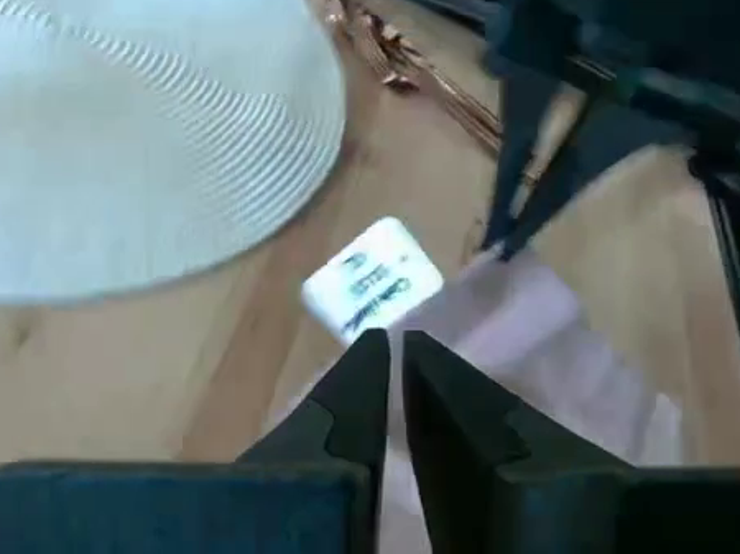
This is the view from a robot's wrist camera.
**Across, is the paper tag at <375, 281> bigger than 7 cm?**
No

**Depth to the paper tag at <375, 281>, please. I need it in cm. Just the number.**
21.0

